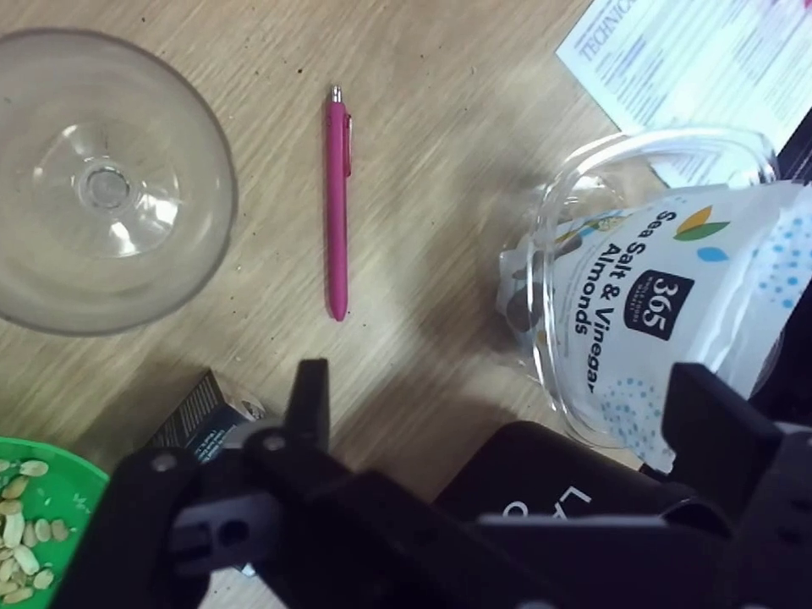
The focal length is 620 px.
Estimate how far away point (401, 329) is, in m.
0.426
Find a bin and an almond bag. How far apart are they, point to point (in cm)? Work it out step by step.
Bin: at (547, 474), depth ≈ 39.4 cm
Almond bag: at (644, 299), depth ≈ 34.8 cm
Difference in the image plane ≈ 11.8 cm
Depth difference = 39.4 - 34.8 = 4.6 cm
Straight-line distance = √(difference in the image plane² + depth difference²) = √(11.8² + 4.6²) = 12.7 cm
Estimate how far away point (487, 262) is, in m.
0.442
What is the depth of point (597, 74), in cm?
44.8
